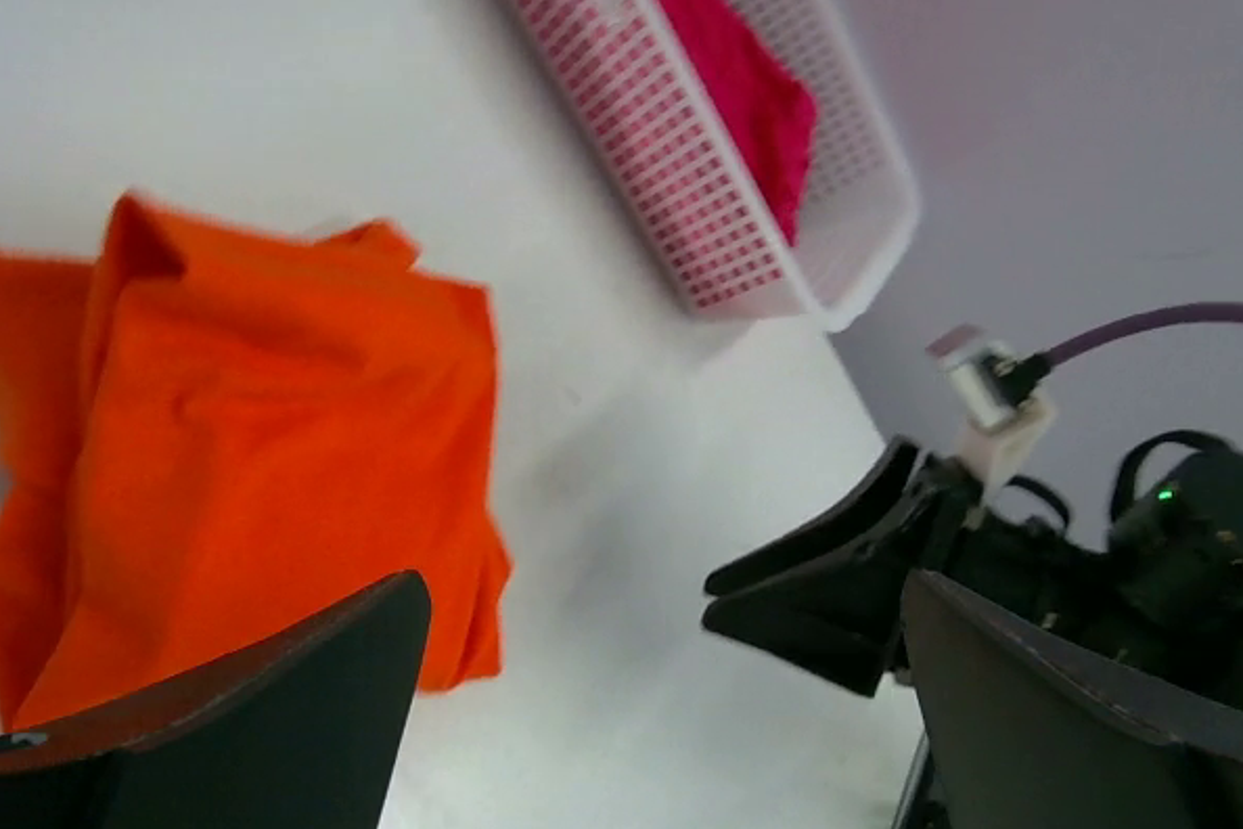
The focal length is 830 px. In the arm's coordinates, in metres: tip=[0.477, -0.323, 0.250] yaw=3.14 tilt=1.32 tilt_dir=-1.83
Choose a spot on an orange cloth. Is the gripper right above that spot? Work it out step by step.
Orange cloth: at (250, 417)
Where the gripper would land: (181, 692)
Offset right in the picture ≈ -0.016 m (measured parallel to the ground, though from here the point appears right of the landing spot)
Offset up in the picture ≈ 0.082 m
Picture right, in the arm's axes = (cos(yaw), sin(yaw)) = (cos(3.14), sin(3.14)) = (-1.000, 0.002)
Picture up, in the arm's axes = (-sin(yaw), cos(yaw)) = (-0.002, -1.000)
Move = offset right × picture right + offset up × picture up = -0.016 × (-1.000, 0.002) + 0.082 × (-0.002, -1.000) = (0.016, -0.082) m
Target = tip + move = (0.477, -0.323) + (0.016, -0.082) = (0.493, -0.405) m
Distance to move = √(0.016² + (-0.082)²) = 0.084 m
Lined up (within 0.02 m)? 0.084 ≥ 0.02, so no
